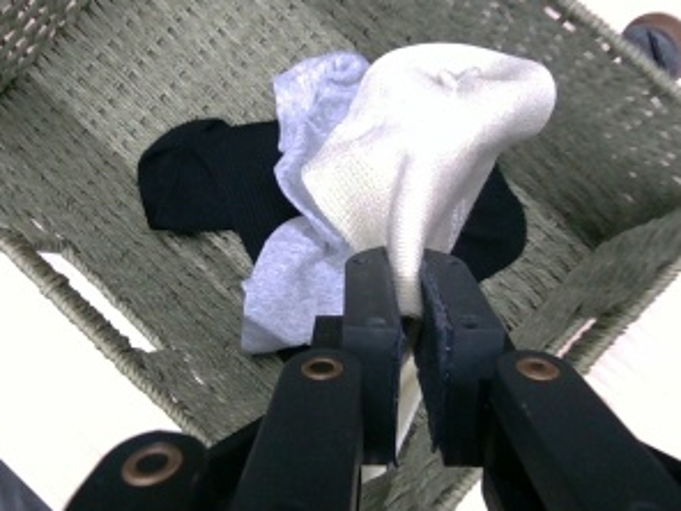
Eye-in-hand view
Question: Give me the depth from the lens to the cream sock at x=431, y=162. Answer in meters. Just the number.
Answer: 0.098

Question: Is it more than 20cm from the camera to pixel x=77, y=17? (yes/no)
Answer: yes

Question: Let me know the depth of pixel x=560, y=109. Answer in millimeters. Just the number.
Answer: 283

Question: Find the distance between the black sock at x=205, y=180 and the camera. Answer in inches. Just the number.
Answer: 13.1

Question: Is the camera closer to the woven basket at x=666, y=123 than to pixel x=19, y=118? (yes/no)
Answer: yes

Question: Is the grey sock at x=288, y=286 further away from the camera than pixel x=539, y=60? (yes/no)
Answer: yes

